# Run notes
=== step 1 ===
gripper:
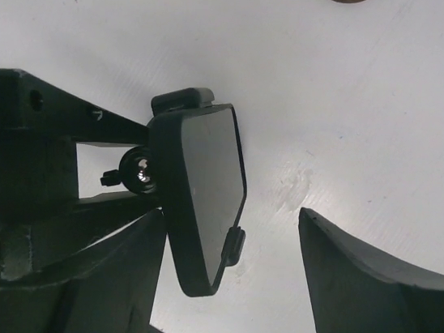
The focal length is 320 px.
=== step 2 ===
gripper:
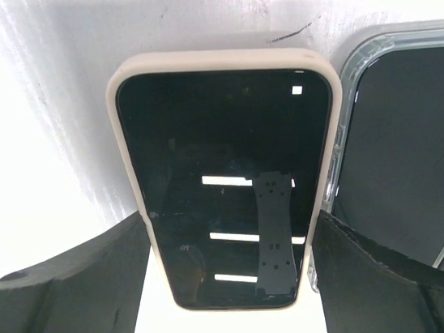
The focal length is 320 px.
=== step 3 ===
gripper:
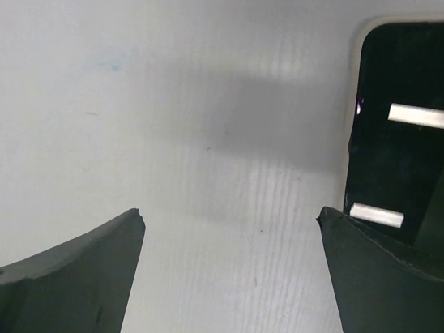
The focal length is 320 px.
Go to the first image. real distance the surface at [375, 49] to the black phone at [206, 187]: 286mm
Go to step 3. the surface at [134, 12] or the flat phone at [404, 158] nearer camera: the flat phone at [404, 158]
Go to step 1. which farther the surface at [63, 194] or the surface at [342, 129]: the surface at [342, 129]
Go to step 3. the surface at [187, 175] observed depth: 216mm
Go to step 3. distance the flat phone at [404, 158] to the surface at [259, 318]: 154mm
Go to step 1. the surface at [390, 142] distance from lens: 332mm
